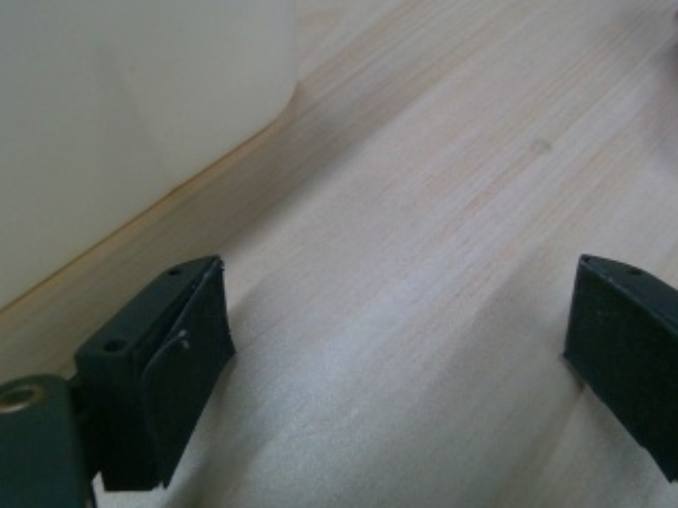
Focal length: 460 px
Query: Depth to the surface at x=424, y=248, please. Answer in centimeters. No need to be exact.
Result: 12 centimeters.
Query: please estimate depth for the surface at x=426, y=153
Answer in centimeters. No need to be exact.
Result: 13 centimeters.
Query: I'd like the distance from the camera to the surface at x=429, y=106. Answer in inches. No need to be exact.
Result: 6 inches.
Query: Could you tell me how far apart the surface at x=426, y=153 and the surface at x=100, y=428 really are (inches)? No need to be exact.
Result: 4 inches.
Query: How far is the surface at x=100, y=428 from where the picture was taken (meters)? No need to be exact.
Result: 0.06 meters.
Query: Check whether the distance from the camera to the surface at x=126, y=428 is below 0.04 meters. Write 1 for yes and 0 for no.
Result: 0
